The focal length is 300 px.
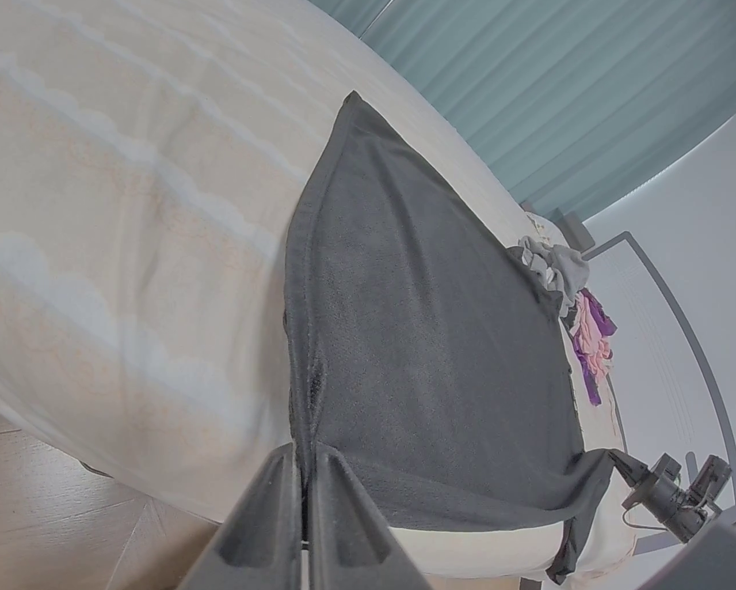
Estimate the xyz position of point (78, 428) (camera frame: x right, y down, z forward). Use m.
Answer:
(-0.108, 0.053, 0.075)

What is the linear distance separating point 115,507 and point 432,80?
195.5 centimetres

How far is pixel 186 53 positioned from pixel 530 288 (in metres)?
0.602

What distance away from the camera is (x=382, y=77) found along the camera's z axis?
682mm

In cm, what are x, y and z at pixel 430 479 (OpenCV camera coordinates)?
(3.9, 10.4, 15.7)

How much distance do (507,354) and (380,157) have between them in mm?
248

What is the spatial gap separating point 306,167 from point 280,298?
0.117 m

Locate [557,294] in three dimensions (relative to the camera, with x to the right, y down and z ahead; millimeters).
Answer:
(407, -2, 604)

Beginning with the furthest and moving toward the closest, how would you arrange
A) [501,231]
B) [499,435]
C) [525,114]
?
[525,114] → [501,231] → [499,435]

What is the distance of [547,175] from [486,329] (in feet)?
6.087

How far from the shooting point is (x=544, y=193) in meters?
1.762

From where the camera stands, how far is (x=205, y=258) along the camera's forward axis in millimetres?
117

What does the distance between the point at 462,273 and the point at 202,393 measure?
0.274 metres

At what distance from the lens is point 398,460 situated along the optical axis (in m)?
0.146

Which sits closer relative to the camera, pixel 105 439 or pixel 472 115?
pixel 105 439

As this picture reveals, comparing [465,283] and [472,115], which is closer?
[465,283]

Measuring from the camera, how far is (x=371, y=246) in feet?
0.681

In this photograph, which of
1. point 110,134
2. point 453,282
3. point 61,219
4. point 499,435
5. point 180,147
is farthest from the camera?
point 453,282

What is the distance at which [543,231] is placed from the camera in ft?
4.739

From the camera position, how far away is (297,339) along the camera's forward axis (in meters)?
0.130

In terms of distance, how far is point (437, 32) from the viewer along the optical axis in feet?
3.975

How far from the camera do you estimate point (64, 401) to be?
0.232 feet

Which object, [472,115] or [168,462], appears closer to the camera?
[168,462]
